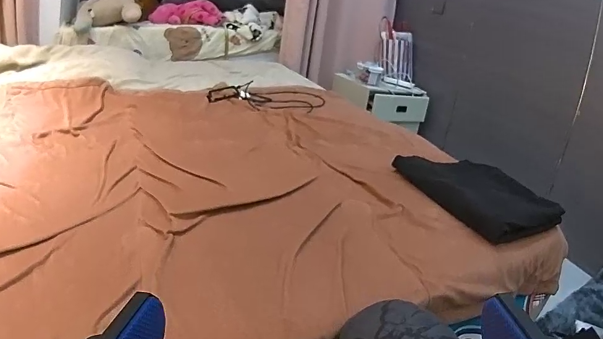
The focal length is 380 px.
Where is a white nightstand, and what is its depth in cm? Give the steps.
Position in the image: (394, 104)
Edge pixels: (335, 77), (425, 114)
Size in the image = sqrt((425 - 335)**2 + (114 - 77)**2) = 97 px
Physical size ~ 55.0 cm
Depth = focal length * physical size / size in the image = 380 * 55.0 / 97 = 215.5 cm
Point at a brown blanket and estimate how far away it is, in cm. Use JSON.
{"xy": [54, 202], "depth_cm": 52.8}
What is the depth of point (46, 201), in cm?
52.3
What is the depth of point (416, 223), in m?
0.65
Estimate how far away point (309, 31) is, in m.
1.94
